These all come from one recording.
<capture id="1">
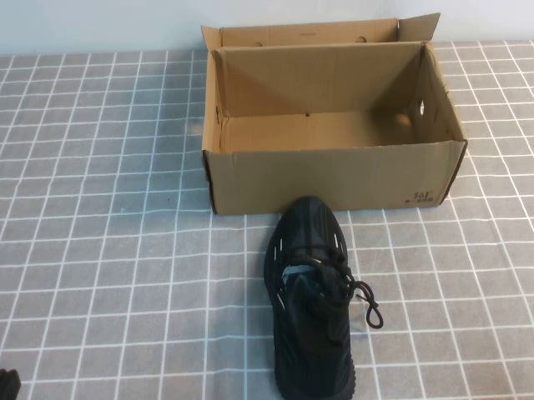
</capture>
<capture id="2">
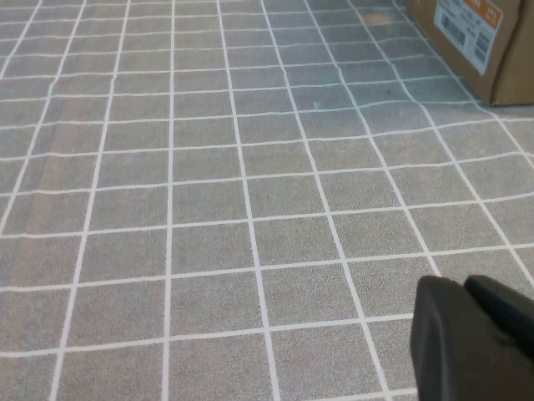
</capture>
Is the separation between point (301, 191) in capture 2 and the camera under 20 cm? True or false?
false
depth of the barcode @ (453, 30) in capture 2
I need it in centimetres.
roughly 43.9 cm
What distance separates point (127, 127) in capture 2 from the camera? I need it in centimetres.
roughly 38.2 cm
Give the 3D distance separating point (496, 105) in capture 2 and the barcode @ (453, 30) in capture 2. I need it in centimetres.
roughly 8.3 cm
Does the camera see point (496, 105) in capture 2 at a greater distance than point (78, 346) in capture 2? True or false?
true
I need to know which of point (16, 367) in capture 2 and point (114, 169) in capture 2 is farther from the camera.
point (114, 169) in capture 2
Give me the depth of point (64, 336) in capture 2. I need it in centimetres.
roughly 24.8 cm
